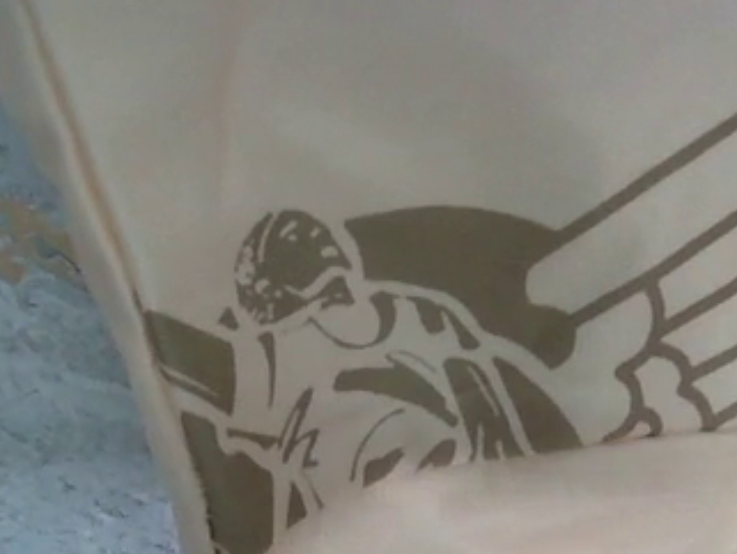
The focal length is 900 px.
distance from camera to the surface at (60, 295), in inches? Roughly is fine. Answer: It's roughly 5 inches from the lens.
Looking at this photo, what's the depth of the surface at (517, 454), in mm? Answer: Roughly 119 millimetres from the viewpoint.
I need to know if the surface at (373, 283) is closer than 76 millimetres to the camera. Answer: No
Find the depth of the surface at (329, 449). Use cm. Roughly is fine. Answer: About 12 centimetres from the camera.
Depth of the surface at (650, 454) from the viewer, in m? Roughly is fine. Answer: Depth: 0.12 metres.
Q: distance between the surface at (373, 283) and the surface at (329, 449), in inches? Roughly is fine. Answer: ~1 inch
